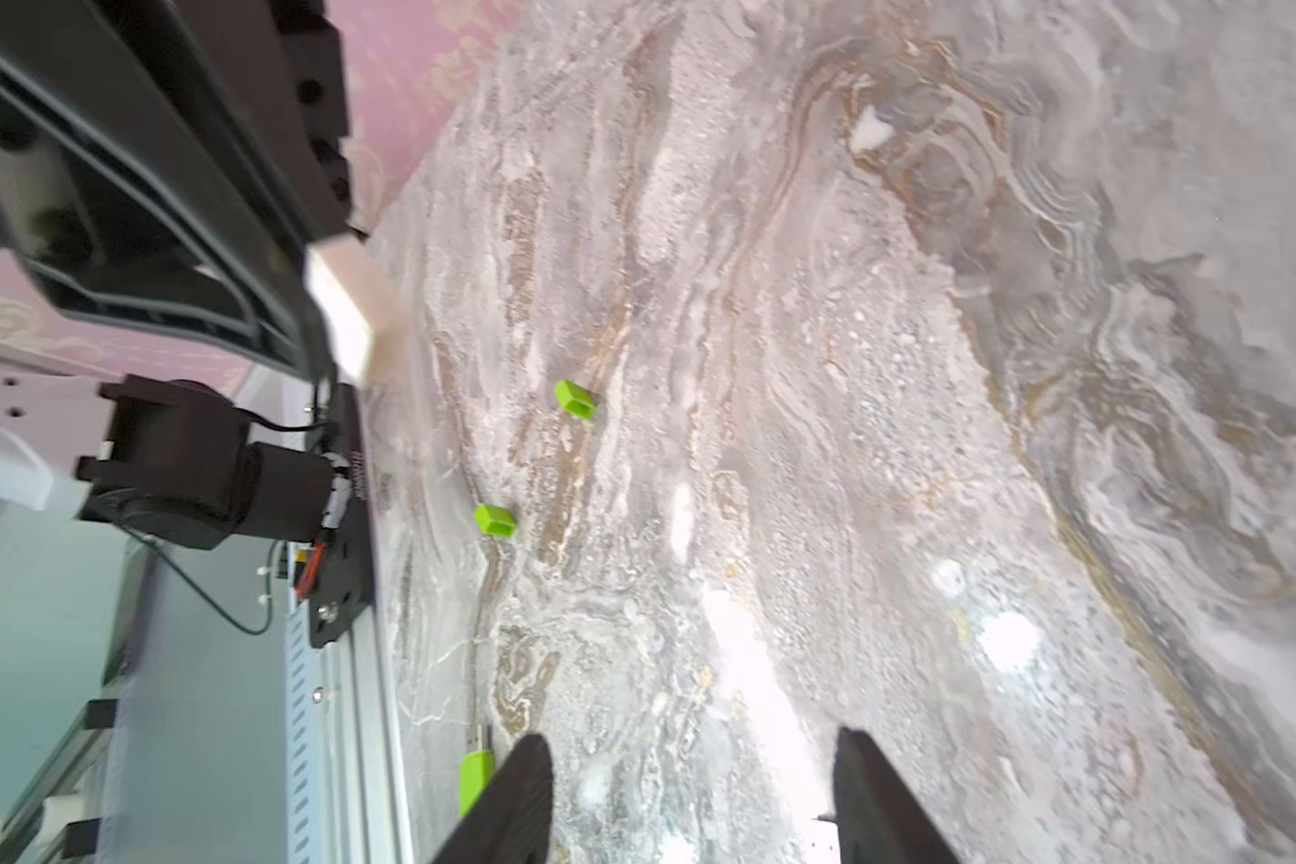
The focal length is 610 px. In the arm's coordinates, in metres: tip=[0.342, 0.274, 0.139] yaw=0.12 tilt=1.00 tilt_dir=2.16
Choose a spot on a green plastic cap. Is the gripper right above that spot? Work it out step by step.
Green plastic cap: at (577, 399)
Going straight down, the gripper lands at: (927, 730)
Error right in the image ≈ -0.156 m
Error up in the image ≈ 0.142 m
Image right, in the arm's axes = (cos(yaw), sin(yaw)) = (cos(0.12), sin(0.12)) = (0.993, 0.120)
Image up, in the arm's axes = (-sin(yaw), cos(yaw)) = (-0.120, 0.993)
Move = error right · image right + error up · image up = -0.156 · (0.993, 0.120) + 0.142 · (-0.120, 0.993) = (-0.172, 0.122) m
New position = tip + move = (0.342, 0.274) + (-0.172, 0.122) = (0.170, 0.396) m
Distance to move = √((-0.172)² + 0.122²) = 0.211 m
Lined up (within 0.02 m)? 0.211 ≥ 0.02, so no
